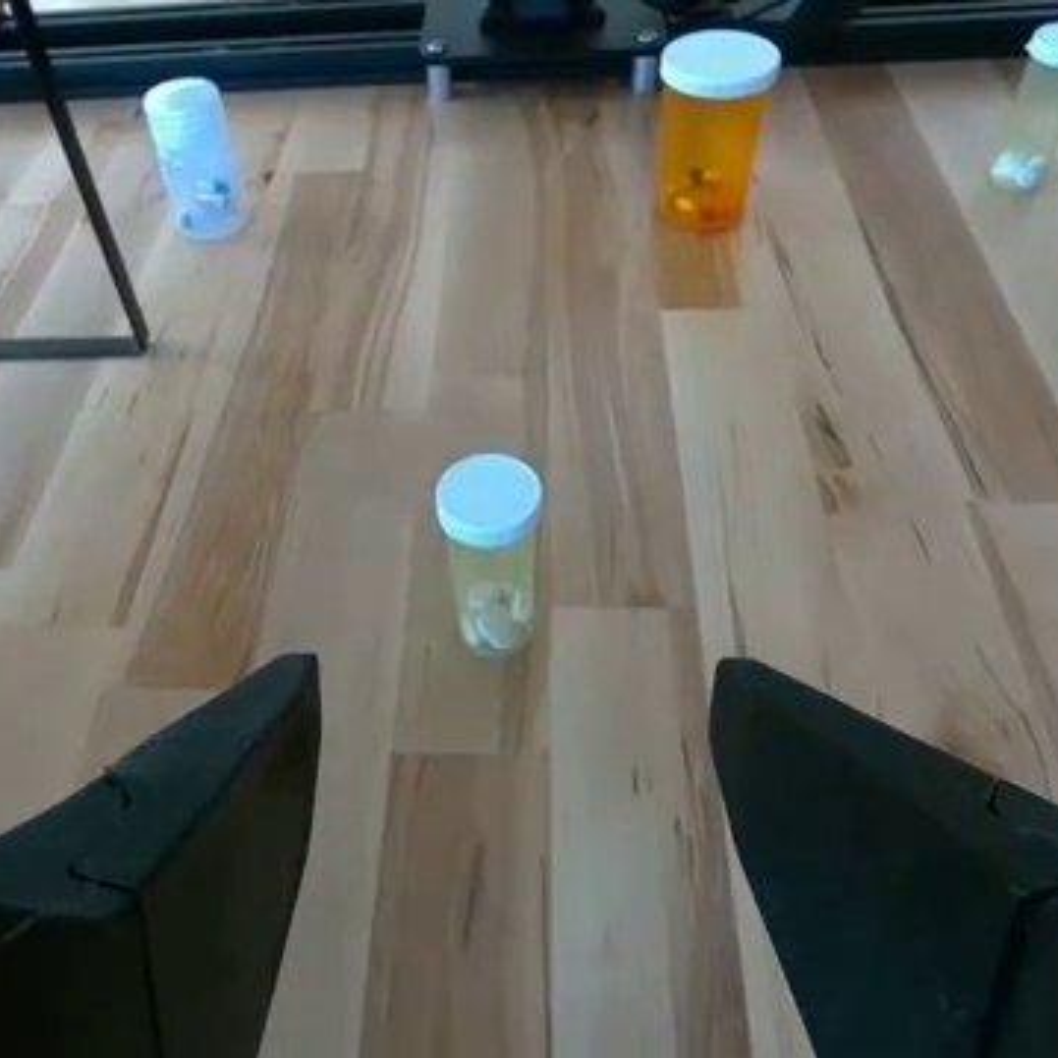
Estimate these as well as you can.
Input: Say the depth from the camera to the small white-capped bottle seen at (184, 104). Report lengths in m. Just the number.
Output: 0.397
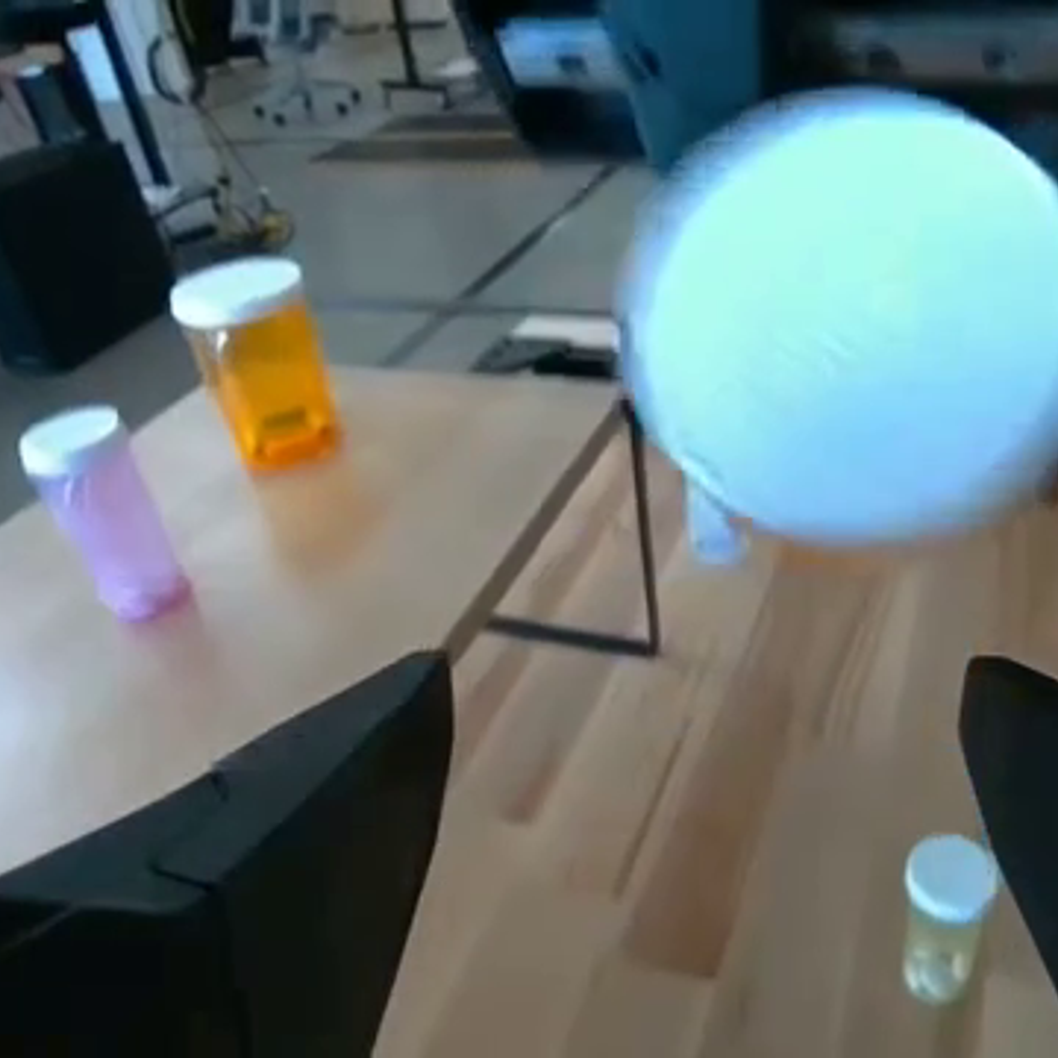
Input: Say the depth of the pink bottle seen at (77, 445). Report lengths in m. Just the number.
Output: 0.263
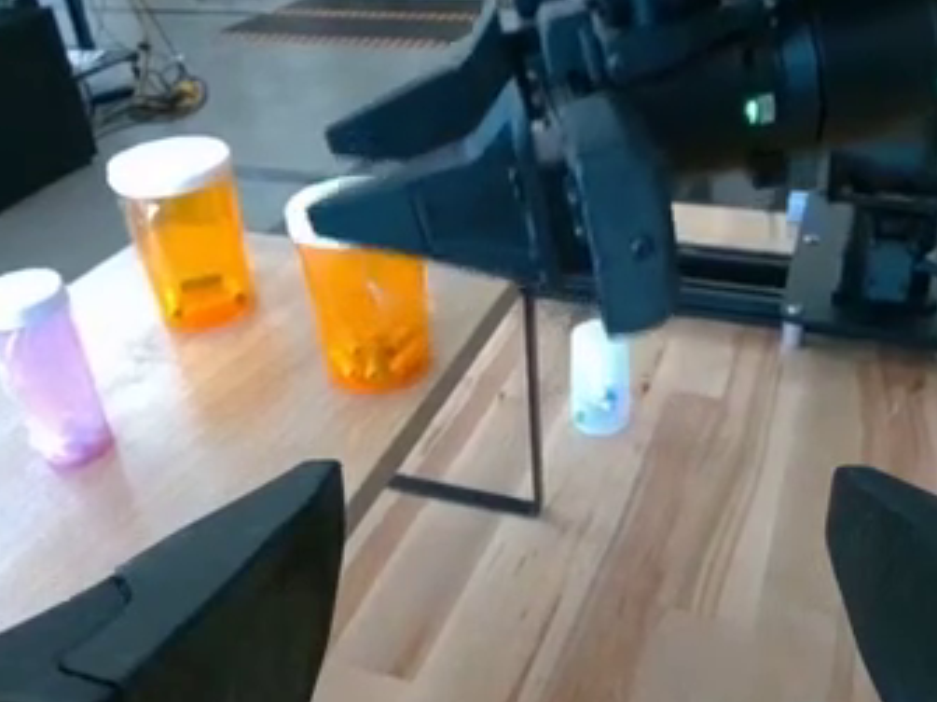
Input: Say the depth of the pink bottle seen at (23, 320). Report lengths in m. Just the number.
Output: 0.271
